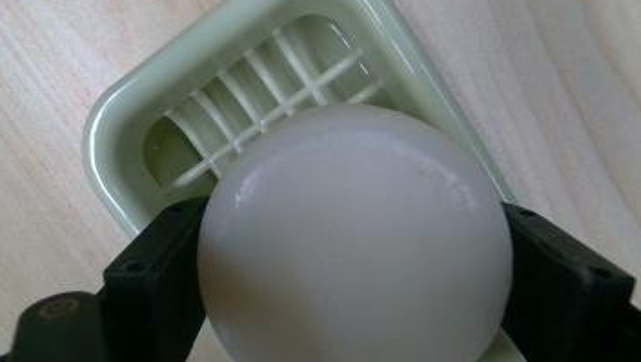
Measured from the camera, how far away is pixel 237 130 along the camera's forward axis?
0.377 feet

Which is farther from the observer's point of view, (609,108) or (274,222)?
(609,108)

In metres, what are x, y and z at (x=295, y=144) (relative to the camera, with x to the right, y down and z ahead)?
(-0.004, -0.006, 0.067)

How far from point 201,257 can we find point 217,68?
0.155 ft

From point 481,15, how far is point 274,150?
0.293ft

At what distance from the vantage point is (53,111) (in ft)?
0.40

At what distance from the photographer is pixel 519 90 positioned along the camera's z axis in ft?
0.41

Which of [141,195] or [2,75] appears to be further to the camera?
[2,75]

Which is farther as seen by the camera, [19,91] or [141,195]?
[19,91]

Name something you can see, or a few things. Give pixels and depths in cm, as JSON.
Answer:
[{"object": "pale green slatted soap dish", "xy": [193, 91], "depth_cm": 10.0}, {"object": "round white soap bar", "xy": [356, 255], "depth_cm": 6.9}]

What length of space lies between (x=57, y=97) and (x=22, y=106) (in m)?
0.01

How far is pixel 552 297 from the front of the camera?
7.2 centimetres

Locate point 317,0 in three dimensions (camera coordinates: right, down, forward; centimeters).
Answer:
(-0.1, -4.1, 9.1)

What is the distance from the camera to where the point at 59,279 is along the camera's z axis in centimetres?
13.3

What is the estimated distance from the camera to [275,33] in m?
0.10

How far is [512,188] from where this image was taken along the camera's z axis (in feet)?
0.43

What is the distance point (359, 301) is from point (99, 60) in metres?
0.11

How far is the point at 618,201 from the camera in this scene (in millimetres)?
134
